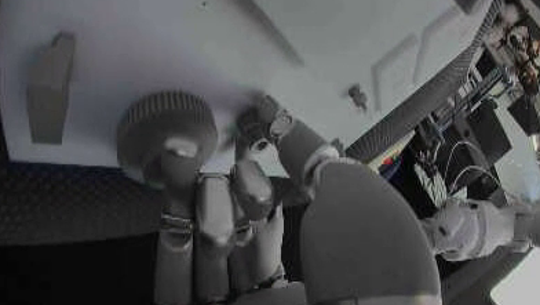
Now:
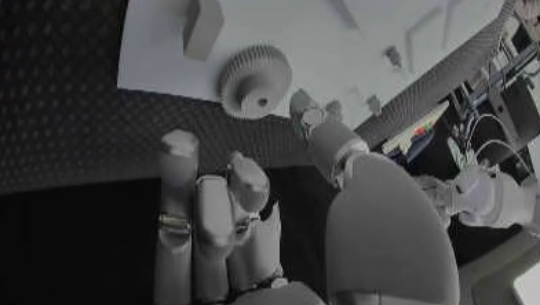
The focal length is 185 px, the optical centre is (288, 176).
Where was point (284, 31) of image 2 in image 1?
[193, 74]
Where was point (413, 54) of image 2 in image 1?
[381, 92]
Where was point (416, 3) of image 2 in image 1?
[386, 29]
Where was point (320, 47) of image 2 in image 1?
[253, 91]
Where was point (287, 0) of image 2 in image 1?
[187, 30]
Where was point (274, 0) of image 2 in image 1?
[167, 32]
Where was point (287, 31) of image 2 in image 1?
[197, 73]
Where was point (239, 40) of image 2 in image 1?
[130, 93]
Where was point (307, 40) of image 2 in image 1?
[232, 84]
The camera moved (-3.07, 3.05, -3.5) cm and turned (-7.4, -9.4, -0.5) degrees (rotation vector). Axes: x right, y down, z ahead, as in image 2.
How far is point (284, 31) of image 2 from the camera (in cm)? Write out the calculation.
Match in image 1: (193, 74)
Lens distortion: too large to triangulate
Depth ≈ 11.4 cm
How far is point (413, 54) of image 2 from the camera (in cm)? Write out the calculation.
Match in image 1: (381, 92)
Lens distortion: too large to triangulate
Depth ≈ 19.0 cm
